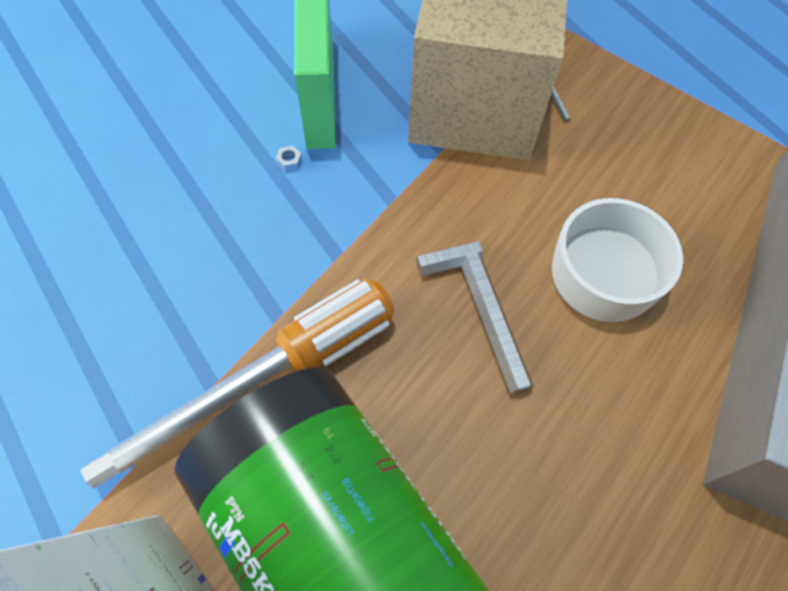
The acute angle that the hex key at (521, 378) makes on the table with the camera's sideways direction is 74 deg.
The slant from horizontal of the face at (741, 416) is 90 deg.
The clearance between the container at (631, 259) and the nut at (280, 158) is 11.5 cm.
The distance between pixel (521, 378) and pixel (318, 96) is 13.7 cm.
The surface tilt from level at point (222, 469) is 31 deg.
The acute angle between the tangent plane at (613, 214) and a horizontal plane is 86 deg.
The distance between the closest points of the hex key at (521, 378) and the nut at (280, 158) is 6.9 cm.
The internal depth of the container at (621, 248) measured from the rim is 1.7 cm.
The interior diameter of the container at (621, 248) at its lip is 4.2 cm.
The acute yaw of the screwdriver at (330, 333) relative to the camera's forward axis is 53 deg.
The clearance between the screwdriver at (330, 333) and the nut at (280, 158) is 6.8 cm.
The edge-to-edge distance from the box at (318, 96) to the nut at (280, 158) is 0.5 cm.
